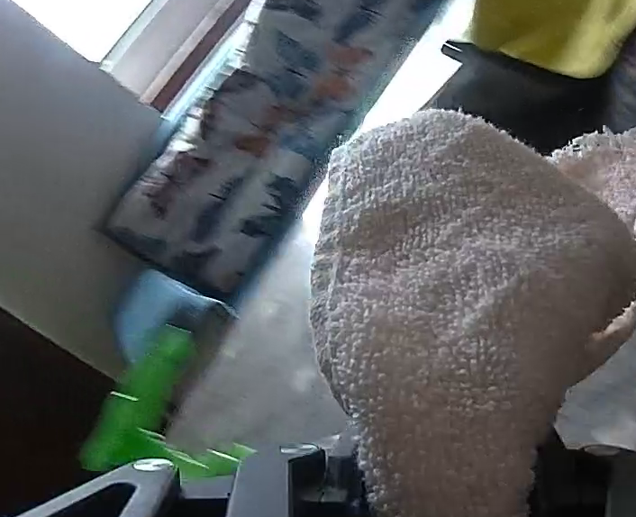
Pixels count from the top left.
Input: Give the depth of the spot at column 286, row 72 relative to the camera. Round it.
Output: 190 cm
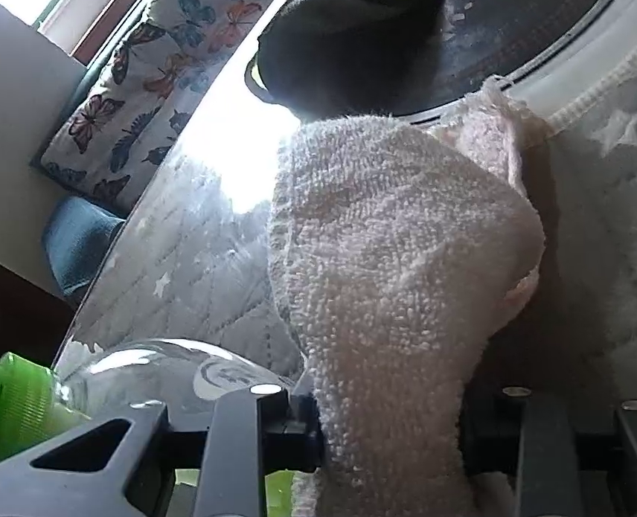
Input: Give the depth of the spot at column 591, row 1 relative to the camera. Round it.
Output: 22 cm
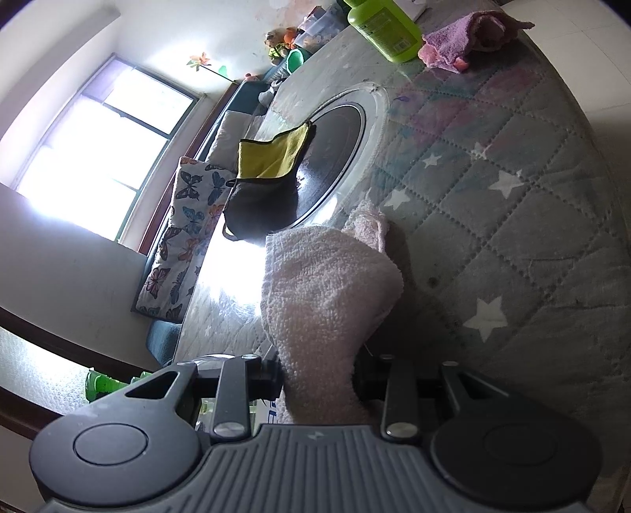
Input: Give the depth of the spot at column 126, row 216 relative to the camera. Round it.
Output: 229 cm
